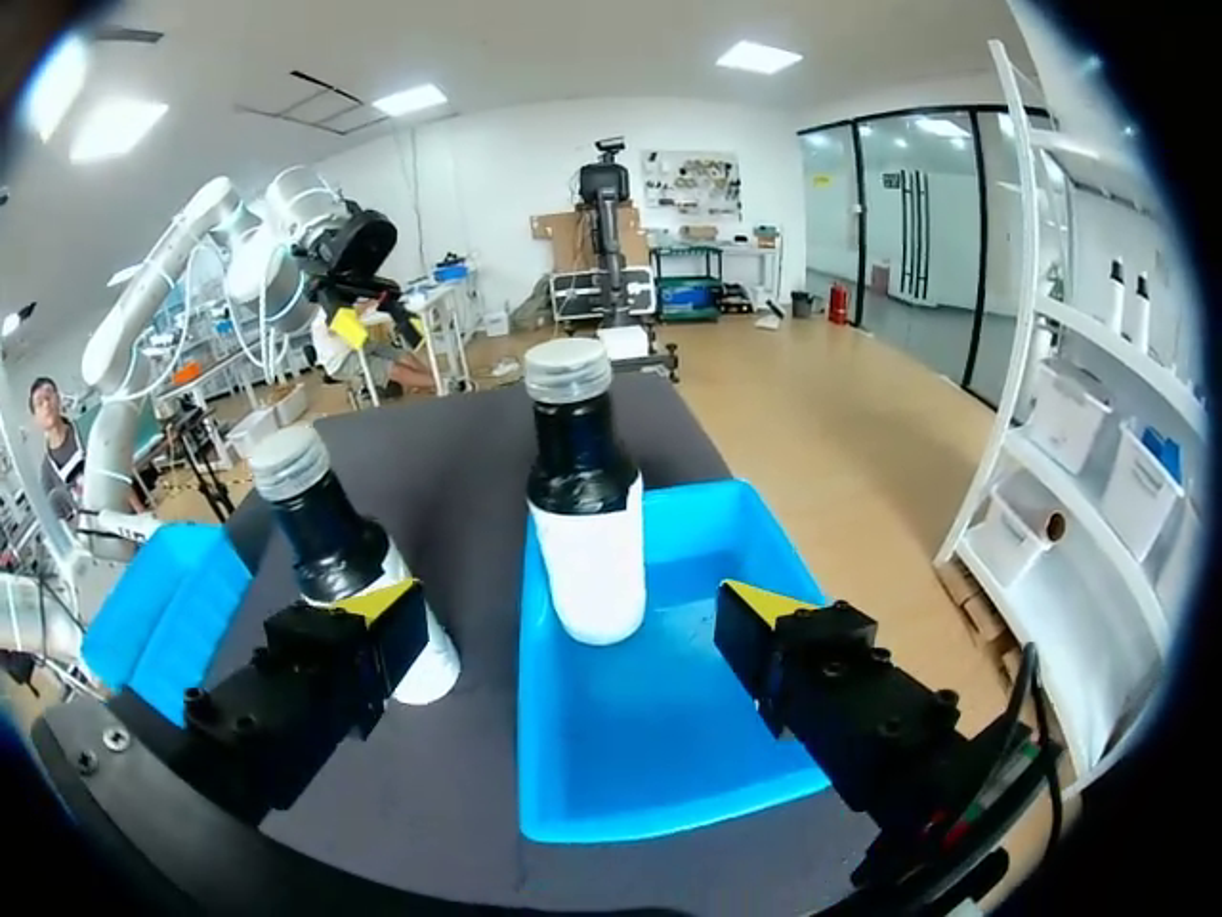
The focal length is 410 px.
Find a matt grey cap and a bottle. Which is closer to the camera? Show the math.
Matt grey cap: at (569, 371), depth: about 17.5 cm
Bottle: at (583, 486), depth: about 19.6 cm
Depths: 17.5 < 19.6
Closer: matt grey cap
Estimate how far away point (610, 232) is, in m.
2.146
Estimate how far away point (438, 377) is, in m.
2.155
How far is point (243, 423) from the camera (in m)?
2.235
